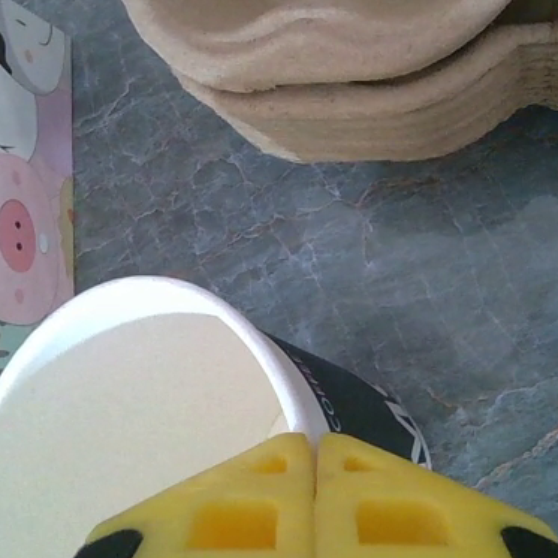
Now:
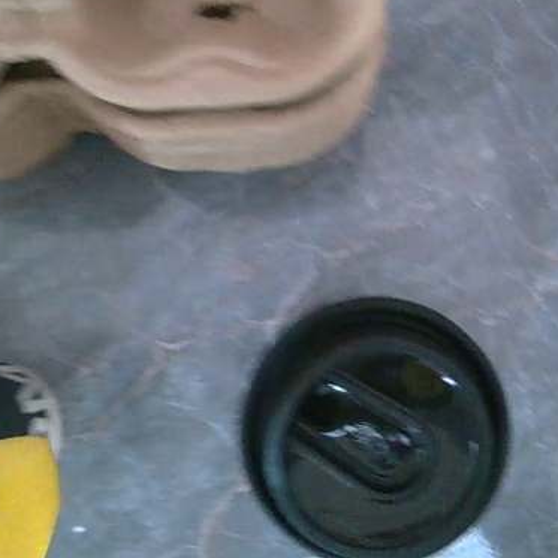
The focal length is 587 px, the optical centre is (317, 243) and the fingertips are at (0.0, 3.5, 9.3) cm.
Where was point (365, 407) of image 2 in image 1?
out of view
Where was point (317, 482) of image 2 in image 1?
out of view
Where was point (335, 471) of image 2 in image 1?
out of view
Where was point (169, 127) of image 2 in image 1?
out of view
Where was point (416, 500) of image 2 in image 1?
out of view
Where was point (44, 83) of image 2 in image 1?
[552, 27]
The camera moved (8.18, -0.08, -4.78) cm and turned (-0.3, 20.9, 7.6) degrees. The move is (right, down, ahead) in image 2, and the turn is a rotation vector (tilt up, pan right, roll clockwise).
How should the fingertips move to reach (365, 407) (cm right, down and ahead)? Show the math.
In image 1: out of view, so can't triangulate
Depth by eye ≈ 18.5 cm
Right of the camera = (x − centre x) × depth / focal length = (365 − 317) × 18.5 / 587 = 1.5 cm
Down from the camera = (y − centre y) × depth / focal length = (407 − 243) × 18.5 / 587 = 5.2 cm
Offset = (right, down, depth) − fingertips = (1.5, 5.2, 18.5) − (0.0, 3.5, 9.3) = (1.5, 1.7, 9.2) cm
Between the fingers? no
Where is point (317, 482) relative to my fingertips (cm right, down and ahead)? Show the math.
In image 1: out of view, so can't triangulate
Depth by eye ≈ 18.3 cm
Right of the camera = (x − centre x) × depth / focal length = (317 − 317) × 18.3 / 587 = 0.0 cm
Down from the camera = (y − centre y) × depth / focal length = (482 − 243) × 18.3 / 587 = 7.5 cm
Offset = (right, down, depth) − fingertips = (0.0, 7.5, 18.3) − (0.0, 3.5, 9.3) = (0.0, 4.0, 9.0) cm
Between the fingers? no
